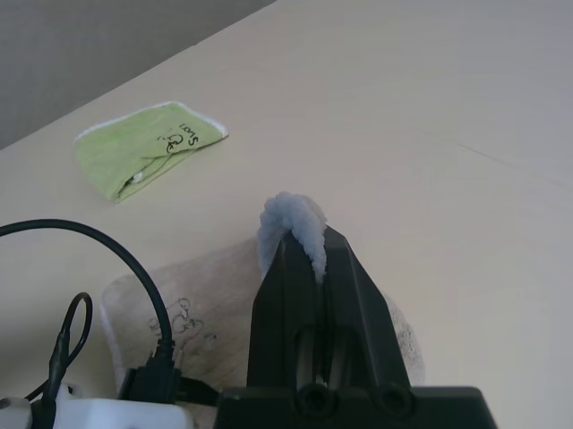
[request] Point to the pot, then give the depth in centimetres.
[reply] pot not found
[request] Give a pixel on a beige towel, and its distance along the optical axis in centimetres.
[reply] x=238, y=304, 32.2 centimeters
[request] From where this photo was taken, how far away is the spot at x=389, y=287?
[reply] about 30.5 centimeters
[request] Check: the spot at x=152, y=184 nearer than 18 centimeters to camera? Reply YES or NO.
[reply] NO
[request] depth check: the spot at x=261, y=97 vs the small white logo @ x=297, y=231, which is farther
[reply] not in view
